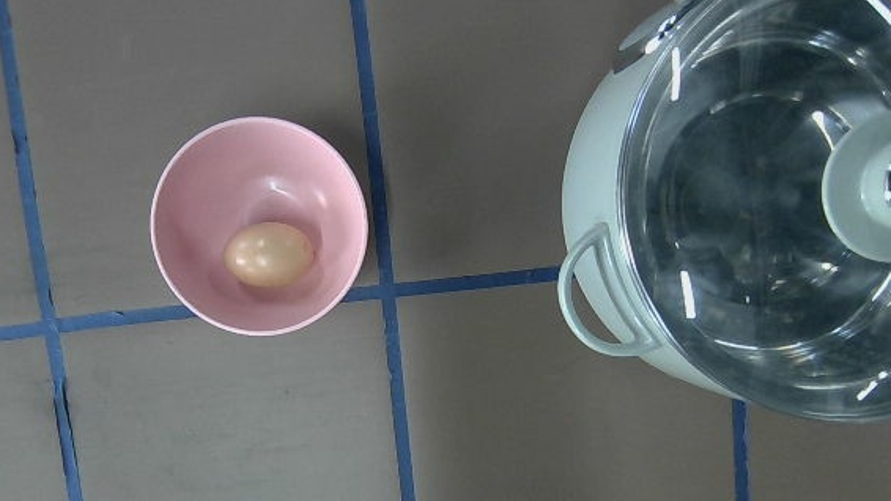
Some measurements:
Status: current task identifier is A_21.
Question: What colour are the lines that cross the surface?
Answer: The lines are blue.

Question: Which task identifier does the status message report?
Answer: The status message reports the task identifier A_21.

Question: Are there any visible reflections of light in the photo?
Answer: Yes, bright reflections are visible, most notably on the transparent lid.

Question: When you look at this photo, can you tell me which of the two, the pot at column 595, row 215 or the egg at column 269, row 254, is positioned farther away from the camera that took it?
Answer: The egg

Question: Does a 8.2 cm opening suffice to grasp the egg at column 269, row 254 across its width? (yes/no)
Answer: Yes

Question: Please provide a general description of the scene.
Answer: The photo looks down on a flat surface marked with a grid of lines. A bowl holding a single egg-shaped object sits on the left. On the right, partly out of view, is a pot with a transparent lid and a looped side handle.

